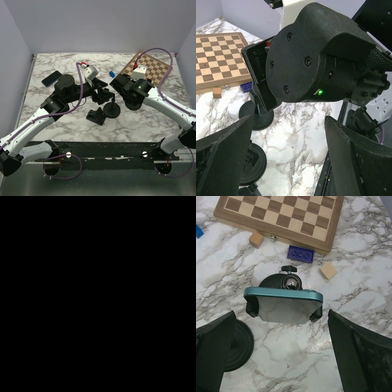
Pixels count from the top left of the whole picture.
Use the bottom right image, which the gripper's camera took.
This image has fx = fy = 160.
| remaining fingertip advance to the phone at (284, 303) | 0.8 in. |
